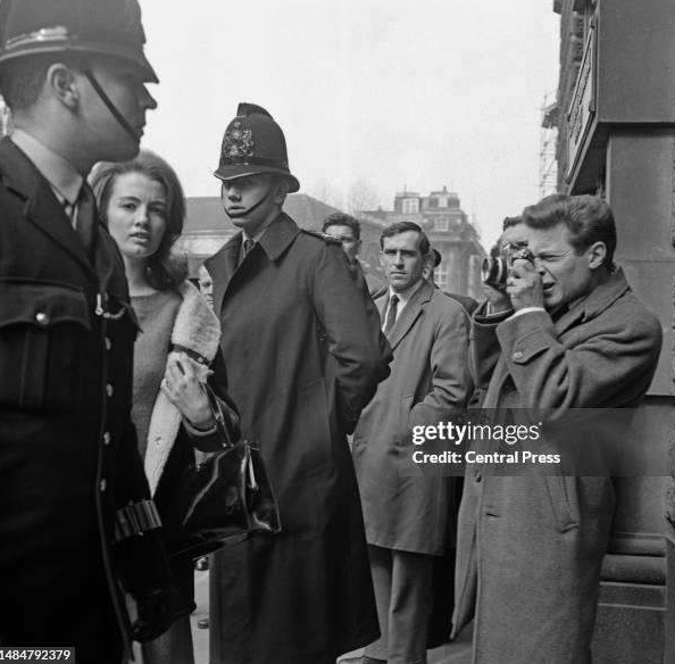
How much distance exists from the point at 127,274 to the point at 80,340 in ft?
1.54

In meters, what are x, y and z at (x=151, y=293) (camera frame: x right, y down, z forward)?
(-0.38, -0.08, 2.44)

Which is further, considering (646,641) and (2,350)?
(646,641)

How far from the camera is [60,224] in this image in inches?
75.8

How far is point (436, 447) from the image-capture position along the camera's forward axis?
12.2 feet

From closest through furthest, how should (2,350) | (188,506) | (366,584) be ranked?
1. (2,350)
2. (188,506)
3. (366,584)

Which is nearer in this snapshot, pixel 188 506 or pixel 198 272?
pixel 188 506

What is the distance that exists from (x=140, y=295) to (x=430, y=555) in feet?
7.82

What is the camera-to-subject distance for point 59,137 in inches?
77.6

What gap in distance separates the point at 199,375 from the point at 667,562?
189 centimetres

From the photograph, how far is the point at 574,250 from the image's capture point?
3.11 meters

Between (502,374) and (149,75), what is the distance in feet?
4.56

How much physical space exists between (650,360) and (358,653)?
2.17m

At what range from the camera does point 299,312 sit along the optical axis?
10.6 ft

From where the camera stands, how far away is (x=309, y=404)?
3.16 metres

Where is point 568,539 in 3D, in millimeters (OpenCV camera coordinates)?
(565, 507, 2930)

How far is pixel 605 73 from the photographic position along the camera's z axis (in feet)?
13.3

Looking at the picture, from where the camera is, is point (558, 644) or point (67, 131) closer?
point (67, 131)

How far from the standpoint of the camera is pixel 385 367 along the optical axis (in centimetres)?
340

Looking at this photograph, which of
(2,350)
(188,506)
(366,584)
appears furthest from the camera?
(366,584)

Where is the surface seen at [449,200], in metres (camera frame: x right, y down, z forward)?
(0.38, -0.44, 4.03)

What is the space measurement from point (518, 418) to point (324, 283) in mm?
657

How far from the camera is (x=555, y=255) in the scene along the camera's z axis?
122 inches
